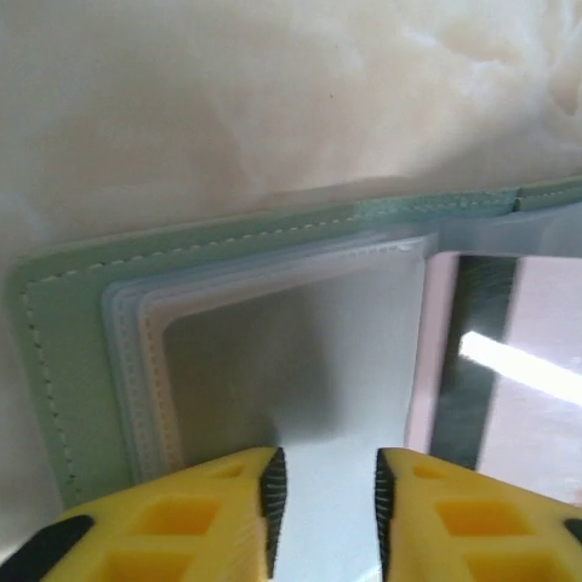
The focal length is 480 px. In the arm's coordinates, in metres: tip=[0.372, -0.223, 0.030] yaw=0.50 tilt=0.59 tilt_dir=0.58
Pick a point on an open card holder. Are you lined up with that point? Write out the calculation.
Open card holder: at (64, 364)
Where the gripper would land: (302, 442)
Offset right in the image ~ -0.039 m
Offset up in the image ~ 0.029 m
Image right, in the arm's axes = (cos(yaw), sin(yaw)) = (cos(0.50), sin(0.50)) = (0.878, 0.479)
Image up, in the arm's axes = (-sin(yaw), cos(yaw)) = (-0.479, 0.878)
Move = offset right * image right + offset up * image up = -0.039 * (0.878, 0.479) + 0.029 * (-0.479, 0.878) = (-0.048, 0.007) m
Target = tip + move = (0.372, -0.223) + (-0.048, 0.007) = (0.324, -0.216) m
Length of the move = sqrt((-0.048)**2 + 0.007**2) = 0.049 m
Lined up (within 0.02 m)? 0.049 >= 0.02, so no
